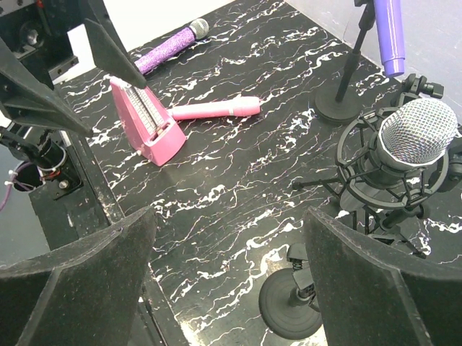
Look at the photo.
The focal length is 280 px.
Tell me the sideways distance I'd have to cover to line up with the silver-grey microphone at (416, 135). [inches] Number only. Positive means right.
5.2
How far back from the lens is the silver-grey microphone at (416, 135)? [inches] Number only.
7.8
